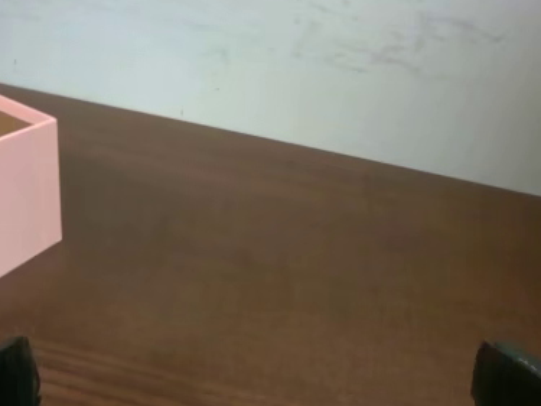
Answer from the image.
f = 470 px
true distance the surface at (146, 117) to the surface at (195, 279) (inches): 12.4
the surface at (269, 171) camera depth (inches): 21.4
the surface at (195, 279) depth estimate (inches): 14.3
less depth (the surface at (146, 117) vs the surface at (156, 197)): surface at (156, 197)
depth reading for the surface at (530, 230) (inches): 21.8
